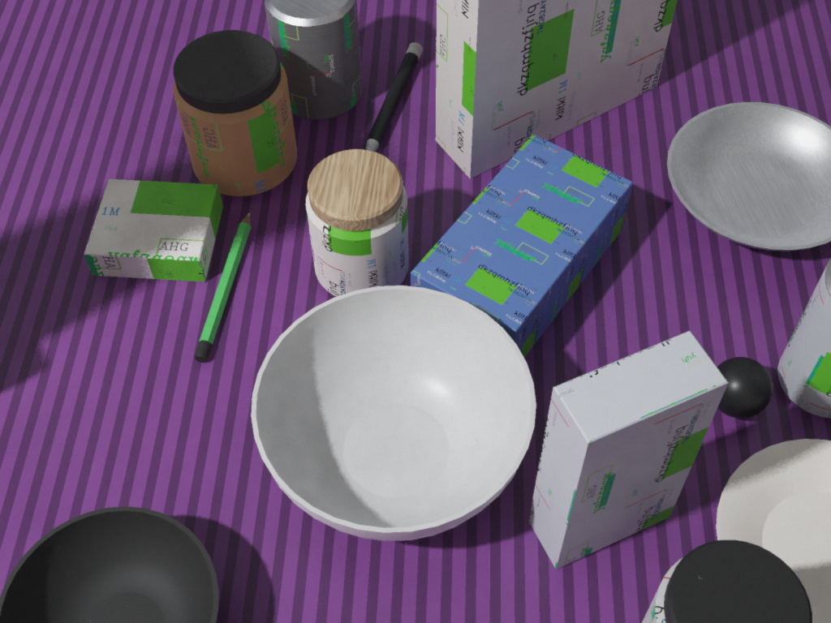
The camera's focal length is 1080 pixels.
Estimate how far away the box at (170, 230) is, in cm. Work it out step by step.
Physical size ≈ 9.3 cm
Edges: (93, 226), (215, 233)
Size in the image = √((215 - 93)² + (233 - 226)²) = 122 px
Depth = focal length × physical size / size in the image = 1080 × 9.3 / 122 = 82.3 cm
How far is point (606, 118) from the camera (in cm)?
93.3
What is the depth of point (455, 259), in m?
0.773
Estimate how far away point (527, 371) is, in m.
0.702
